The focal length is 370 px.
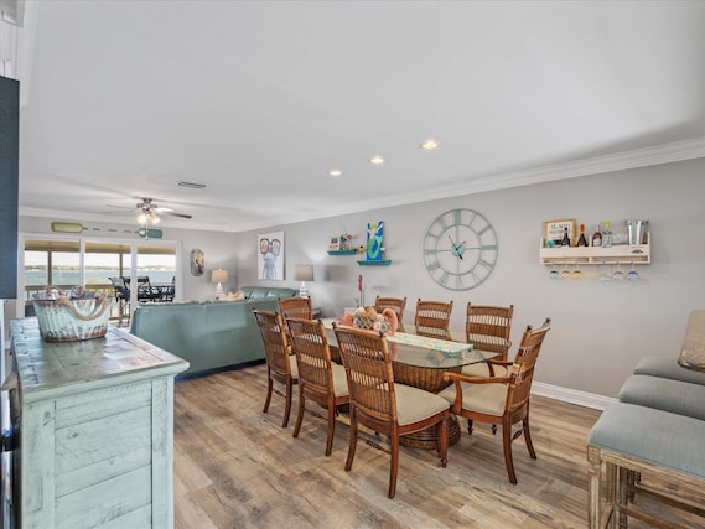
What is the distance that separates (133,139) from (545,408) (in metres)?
4.36

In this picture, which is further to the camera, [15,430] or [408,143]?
[408,143]

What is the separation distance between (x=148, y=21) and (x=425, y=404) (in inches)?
95.5

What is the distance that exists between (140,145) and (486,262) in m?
3.64

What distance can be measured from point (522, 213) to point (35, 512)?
4.16m

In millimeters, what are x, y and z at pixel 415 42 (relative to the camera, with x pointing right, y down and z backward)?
(294, -1025, -1679)

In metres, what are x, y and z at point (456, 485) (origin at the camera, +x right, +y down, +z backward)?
(0.65, 1.37, -2.25)

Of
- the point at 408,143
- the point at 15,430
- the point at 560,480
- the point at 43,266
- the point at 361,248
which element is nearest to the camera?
the point at 15,430

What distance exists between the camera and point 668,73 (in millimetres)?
1898

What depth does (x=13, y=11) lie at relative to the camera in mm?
1318

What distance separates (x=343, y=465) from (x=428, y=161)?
270 centimetres

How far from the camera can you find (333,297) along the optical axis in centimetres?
627

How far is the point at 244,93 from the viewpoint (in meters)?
2.19

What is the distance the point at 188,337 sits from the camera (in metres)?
4.29

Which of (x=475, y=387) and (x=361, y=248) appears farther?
(x=361, y=248)

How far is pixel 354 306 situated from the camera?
232 inches

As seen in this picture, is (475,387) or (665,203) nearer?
(475,387)

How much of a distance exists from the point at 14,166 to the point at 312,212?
18.1 feet

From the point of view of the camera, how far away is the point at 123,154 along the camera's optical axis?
3377 millimetres

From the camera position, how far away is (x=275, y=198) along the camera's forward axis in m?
5.39

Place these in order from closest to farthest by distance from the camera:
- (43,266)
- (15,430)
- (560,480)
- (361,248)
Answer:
(15,430)
(560,480)
(361,248)
(43,266)

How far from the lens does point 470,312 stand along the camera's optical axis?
3.49m

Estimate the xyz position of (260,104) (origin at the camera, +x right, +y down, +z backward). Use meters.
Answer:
(-0.58, -1.02, -2.34)
